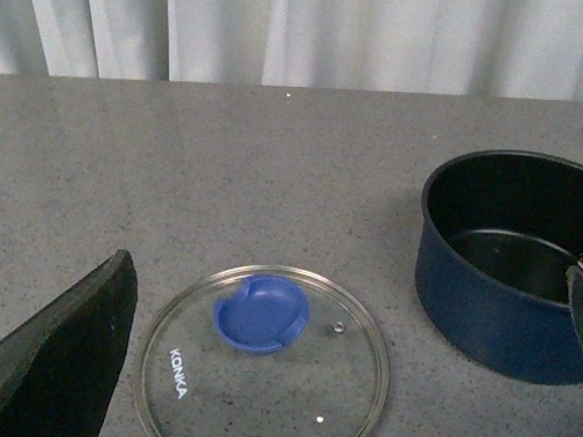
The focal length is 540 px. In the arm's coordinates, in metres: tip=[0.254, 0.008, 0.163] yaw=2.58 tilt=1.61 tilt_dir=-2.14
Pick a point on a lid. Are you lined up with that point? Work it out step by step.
Lid: at (249, 388)
Where the gripper would land if lowered vertically: below the picture
Error right in the picture ≈ -0.031 m
Error up in the picture ≈ 0.155 m
Picture right, in the arm's axes = (cos(yaw), sin(yaw)) = (cos(2.58), sin(2.58)) = (-0.846, 0.533)
Picture up, in the arm's axes = (-sin(yaw), cos(yaw)) = (-0.533, -0.846)
Move = error right · picture right + error up · picture up = -0.031 · (-0.846, 0.533) + 0.155 · (-0.533, -0.846) = (-0.056, -0.148) m
Target = tip + move = (0.254, 0.008) + (-0.056, -0.148) = (0.198, -0.140) m
Length of the move = √((-0.056)² + (-0.148)²) = 0.158 m
Lined up (within 0.02 m)? 0.158 ≥ 0.02, so no
